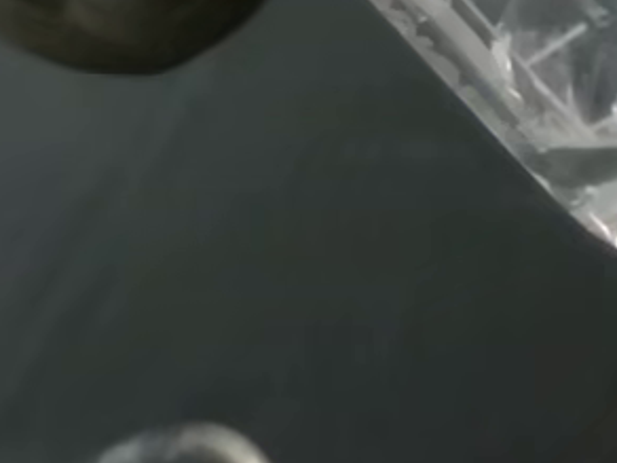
Estimate the camera's range to the point at column 34, row 280. Answer in cm. Digits only.
Answer: 54.3
Camera distance of the point at column 501, row 189? Answer in cm. Digits only.
Answer: 41.3
The point at column 337, row 275 is how far from the camera? Answer in cm. Digits only.
Answer: 42.8
Depth to the point at column 3, row 89, please. Answer in cm. Digits only.
Answer: 72.7
What's the depth to the point at column 49, row 273? Answer in cm. Digits only.
Answer: 54.1
Can you measure the point at column 337, row 275 to the point at column 501, row 189? Answer in cm. Digits only.
Answer: 6.2
How far apart, point to point, are the point at column 537, row 256 and the point at column 34, row 280? Answer in cm. Digits only.
Answer: 24.4
So how far away from us is the point at column 537, row 256 in this picture? Answer in cm. Digits only.
Answer: 38.0
